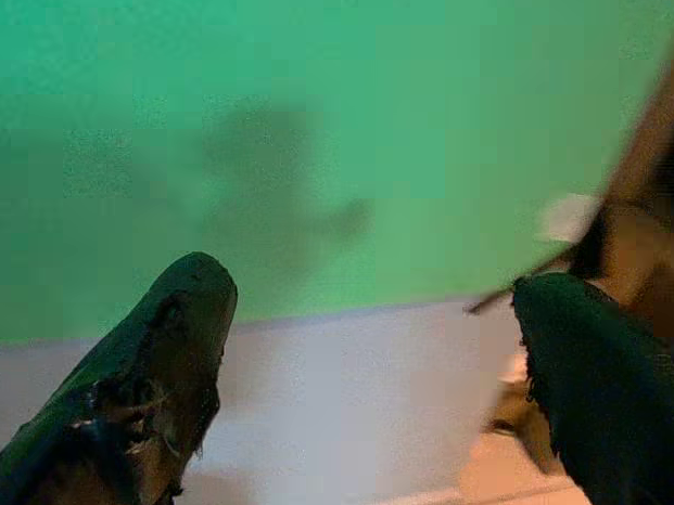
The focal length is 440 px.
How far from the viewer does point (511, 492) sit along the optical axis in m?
0.83

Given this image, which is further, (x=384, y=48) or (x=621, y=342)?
(x=384, y=48)

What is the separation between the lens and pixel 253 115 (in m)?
0.23

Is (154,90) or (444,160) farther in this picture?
(444,160)

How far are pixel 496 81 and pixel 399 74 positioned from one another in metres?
0.06

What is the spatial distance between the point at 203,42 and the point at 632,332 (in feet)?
0.68

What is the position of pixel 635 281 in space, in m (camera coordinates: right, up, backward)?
(0.624, -0.060, -0.910)

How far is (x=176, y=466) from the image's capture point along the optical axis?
71 mm

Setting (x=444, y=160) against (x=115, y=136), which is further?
(x=444, y=160)

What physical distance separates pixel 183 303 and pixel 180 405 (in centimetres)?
1.7

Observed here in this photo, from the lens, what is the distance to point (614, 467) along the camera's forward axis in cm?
6.8

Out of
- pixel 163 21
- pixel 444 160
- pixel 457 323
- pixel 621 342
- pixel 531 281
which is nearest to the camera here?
pixel 621 342

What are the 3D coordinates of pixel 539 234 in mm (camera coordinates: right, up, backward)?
(155, 14, -334)

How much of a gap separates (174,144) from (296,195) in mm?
76

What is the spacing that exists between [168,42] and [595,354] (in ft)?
0.70

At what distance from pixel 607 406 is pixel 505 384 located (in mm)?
475

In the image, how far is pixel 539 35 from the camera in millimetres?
227

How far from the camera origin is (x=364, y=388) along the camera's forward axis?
0.45 m

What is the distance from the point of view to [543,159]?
28.4 cm

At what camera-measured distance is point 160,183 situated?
0.25m

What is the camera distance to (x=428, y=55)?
22.6 centimetres

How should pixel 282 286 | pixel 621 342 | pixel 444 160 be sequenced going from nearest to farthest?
pixel 621 342 < pixel 444 160 < pixel 282 286

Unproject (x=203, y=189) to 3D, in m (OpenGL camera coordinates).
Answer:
(-0.079, 0.037, -0.259)
